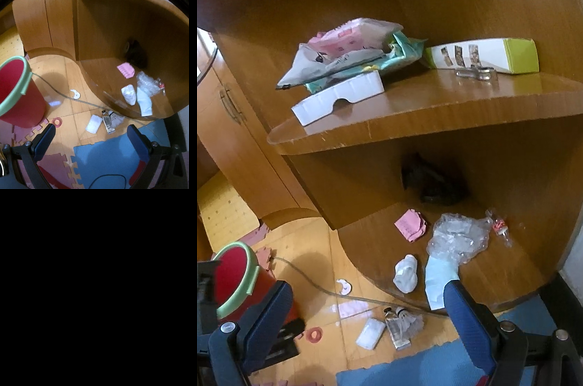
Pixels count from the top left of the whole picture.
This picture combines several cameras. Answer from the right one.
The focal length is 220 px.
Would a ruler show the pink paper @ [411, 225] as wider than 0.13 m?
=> no
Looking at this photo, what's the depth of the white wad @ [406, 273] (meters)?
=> about 0.395 m
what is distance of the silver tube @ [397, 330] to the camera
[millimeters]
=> about 464 mm
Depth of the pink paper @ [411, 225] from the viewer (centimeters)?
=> about 50.0 cm
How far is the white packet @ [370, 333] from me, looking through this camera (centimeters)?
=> about 47.8 cm
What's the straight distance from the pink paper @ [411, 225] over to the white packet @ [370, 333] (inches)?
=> about 11.0 in
